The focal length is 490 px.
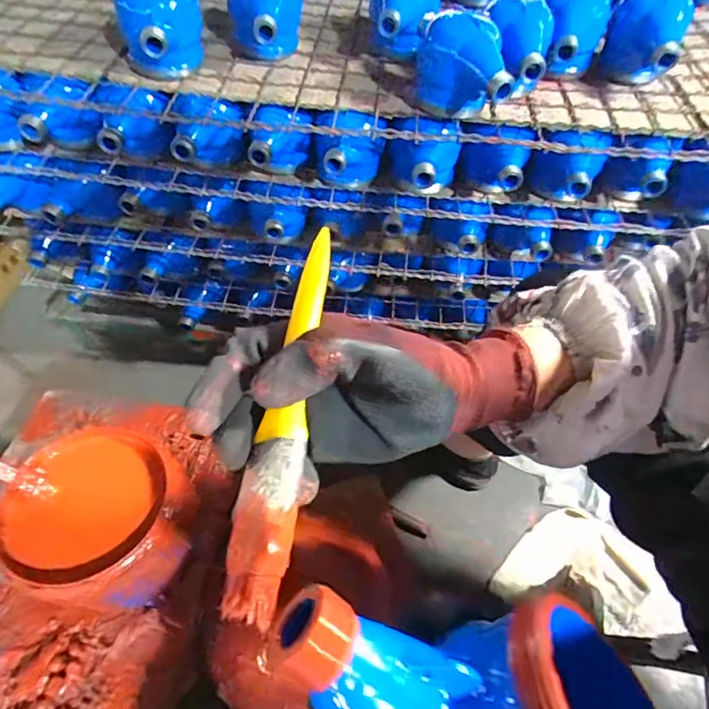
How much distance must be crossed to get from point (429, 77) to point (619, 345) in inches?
14.30

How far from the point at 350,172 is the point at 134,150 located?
261 millimetres

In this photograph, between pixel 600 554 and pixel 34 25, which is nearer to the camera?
pixel 34 25

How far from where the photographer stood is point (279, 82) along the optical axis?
56.7cm

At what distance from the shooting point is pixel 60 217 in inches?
23.53

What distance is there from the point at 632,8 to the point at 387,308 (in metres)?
0.459

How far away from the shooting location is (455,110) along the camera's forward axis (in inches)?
20.20

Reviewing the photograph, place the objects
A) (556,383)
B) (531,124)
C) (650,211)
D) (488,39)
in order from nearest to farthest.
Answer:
(556,383)
(488,39)
(531,124)
(650,211)

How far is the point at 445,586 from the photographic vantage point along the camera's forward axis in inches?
26.33

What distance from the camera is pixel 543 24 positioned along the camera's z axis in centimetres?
51.7

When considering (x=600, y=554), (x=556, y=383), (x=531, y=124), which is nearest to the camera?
(x=556, y=383)

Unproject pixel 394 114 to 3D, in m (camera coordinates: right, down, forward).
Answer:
(0.044, -0.263, 0.535)

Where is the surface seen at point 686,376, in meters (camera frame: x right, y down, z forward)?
(0.202, 0.013, 0.297)

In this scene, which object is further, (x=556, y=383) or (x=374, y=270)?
(x=374, y=270)

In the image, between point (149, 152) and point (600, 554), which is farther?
point (600, 554)

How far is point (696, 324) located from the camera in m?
0.295

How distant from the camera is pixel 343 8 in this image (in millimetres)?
716

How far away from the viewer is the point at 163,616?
0.473 metres

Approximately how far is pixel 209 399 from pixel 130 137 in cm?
50.3

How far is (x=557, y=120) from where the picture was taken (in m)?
0.536

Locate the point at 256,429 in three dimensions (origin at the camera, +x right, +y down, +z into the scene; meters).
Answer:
(-0.044, 0.033, 0.219)

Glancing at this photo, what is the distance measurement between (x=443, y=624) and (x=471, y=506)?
160mm

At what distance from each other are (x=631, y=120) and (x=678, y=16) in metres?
0.155
